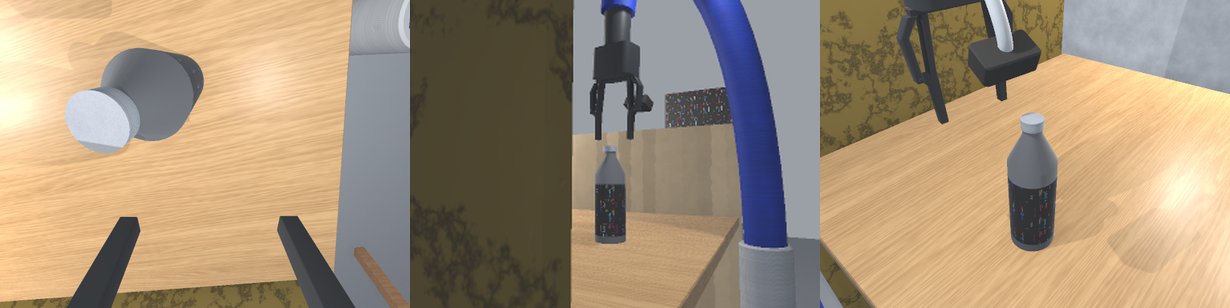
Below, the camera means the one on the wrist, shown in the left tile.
greater camera distance (the bottle at pixel [151, 93], the surface at [398, 147]):
The surface at [398, 147]
camera depth of the surface at [374, 288]:
1.553 m
viewer distance to the surface at [52, 290]:
0.545 m
